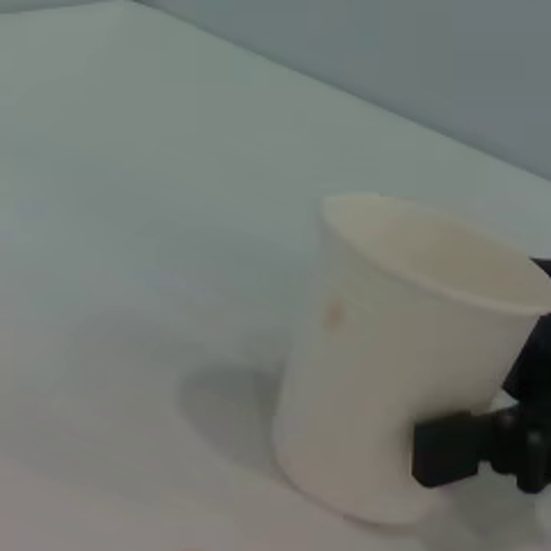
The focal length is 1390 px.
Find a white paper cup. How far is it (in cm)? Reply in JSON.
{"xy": [421, 316], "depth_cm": 38.6}
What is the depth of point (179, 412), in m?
0.442
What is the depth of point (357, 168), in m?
0.770
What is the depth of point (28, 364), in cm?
43.8
